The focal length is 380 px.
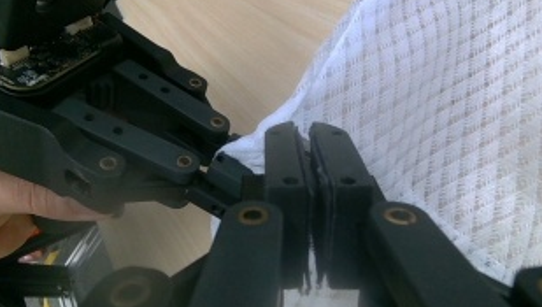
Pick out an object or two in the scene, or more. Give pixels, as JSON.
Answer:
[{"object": "mesh", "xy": [511, 97]}]

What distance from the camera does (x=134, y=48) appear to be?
0.10m

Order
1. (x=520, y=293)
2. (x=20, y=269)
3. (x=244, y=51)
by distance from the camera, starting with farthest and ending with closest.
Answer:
(x=20, y=269)
(x=244, y=51)
(x=520, y=293)

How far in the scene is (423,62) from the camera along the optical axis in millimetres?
150

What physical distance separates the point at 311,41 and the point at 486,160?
111 millimetres

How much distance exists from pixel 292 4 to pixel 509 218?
16.4 cm

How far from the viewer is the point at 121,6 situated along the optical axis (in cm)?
36.8

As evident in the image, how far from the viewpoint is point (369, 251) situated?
89 mm

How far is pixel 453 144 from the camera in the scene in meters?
0.14

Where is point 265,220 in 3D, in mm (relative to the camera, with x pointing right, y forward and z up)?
(-1, 80, -14)

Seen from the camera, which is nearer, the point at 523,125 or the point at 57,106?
the point at 57,106

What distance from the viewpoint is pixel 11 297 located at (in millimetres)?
1290

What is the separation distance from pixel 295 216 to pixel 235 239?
2.0cm

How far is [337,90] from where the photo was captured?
14.0 centimetres

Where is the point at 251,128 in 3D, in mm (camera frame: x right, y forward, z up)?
(-11, 218, 14)

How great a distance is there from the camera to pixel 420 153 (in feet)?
0.49

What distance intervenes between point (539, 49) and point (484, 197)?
58 mm

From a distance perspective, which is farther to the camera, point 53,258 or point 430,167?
point 53,258
